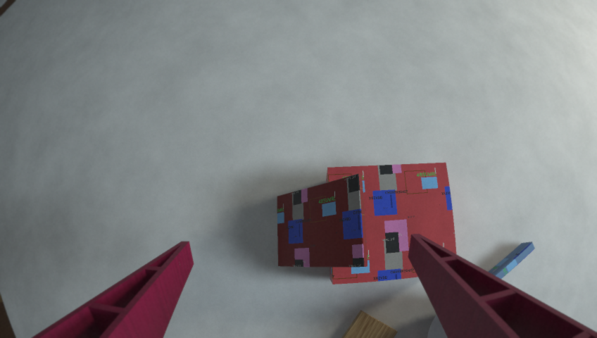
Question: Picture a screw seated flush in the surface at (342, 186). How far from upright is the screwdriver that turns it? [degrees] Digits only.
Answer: 46

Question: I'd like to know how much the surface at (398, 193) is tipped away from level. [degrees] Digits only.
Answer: 0

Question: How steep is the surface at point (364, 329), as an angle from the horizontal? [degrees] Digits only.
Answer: 0

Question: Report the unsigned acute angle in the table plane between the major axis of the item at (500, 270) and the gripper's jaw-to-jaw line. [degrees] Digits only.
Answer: 25

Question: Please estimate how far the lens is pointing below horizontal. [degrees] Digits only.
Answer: 73

